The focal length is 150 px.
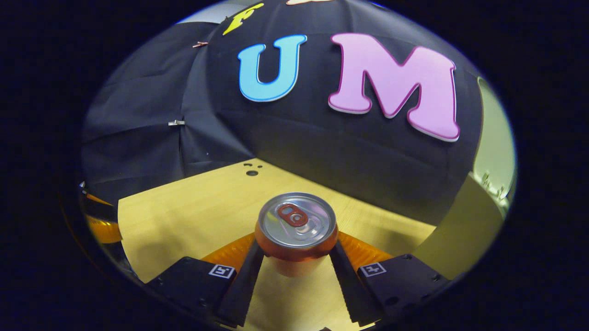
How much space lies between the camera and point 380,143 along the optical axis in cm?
34.6

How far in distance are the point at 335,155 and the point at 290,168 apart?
0.827ft

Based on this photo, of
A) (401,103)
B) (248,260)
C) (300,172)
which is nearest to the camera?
(248,260)

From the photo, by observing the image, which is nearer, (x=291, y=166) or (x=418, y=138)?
(x=418, y=138)

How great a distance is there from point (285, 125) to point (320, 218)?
0.476 m

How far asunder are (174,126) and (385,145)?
1021mm

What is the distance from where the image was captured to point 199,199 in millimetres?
427

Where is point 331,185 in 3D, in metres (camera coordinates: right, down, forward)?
(0.144, 0.071, 0.571)

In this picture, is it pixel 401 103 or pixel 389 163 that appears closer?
pixel 401 103

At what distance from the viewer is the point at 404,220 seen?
1.342ft

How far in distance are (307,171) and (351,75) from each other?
44.0cm

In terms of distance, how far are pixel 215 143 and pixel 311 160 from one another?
1.811 ft

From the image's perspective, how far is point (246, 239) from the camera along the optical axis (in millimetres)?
114

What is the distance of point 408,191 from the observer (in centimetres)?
35.8

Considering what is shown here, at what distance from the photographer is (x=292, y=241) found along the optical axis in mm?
86

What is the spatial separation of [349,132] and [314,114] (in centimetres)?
12.0

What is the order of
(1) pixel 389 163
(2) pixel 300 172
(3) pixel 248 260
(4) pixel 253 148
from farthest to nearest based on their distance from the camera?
(4) pixel 253 148
(2) pixel 300 172
(1) pixel 389 163
(3) pixel 248 260

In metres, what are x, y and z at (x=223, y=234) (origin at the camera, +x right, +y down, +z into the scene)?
(-0.184, 0.190, 0.319)

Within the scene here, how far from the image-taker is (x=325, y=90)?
353mm

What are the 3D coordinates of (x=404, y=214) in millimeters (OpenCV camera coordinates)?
(408, 189, 416)

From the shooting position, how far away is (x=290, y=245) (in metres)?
0.084

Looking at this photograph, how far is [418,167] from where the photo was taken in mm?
299

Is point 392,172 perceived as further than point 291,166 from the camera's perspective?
No
